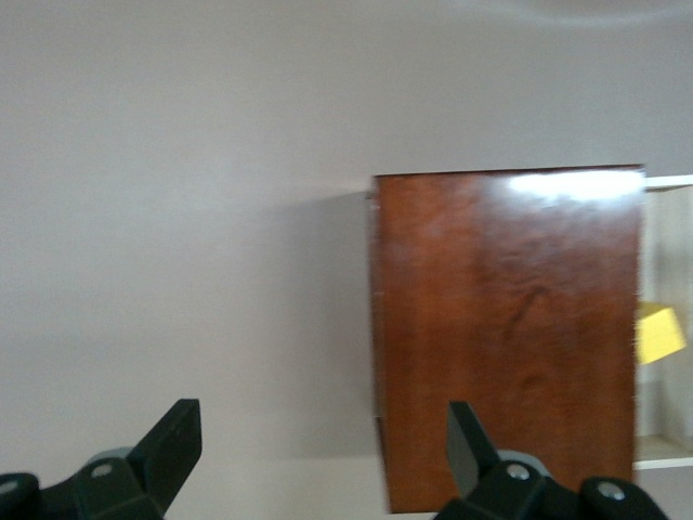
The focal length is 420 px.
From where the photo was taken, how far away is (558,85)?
59.3cm

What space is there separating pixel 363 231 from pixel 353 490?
404 mm

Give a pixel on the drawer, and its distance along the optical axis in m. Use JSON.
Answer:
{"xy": [672, 251], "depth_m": 0.616}

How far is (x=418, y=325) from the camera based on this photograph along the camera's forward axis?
41.3 centimetres

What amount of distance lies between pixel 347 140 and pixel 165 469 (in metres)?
0.537

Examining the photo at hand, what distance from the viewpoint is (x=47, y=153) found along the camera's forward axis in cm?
60.4

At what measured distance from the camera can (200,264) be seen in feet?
2.035

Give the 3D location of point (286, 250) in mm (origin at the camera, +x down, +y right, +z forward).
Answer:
(-20, -93, 617)

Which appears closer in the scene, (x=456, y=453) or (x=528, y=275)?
(x=456, y=453)

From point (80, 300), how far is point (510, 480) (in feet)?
2.255

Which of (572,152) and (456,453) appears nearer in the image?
(456,453)

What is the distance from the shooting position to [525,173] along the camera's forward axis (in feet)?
1.308

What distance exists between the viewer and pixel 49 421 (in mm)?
645

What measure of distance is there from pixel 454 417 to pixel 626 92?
25.62 inches

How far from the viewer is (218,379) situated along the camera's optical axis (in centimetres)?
63.7

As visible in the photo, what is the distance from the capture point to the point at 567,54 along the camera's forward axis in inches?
23.17

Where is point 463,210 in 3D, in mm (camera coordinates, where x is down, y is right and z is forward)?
(-52, 109, 402)

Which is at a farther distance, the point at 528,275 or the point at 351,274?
the point at 351,274
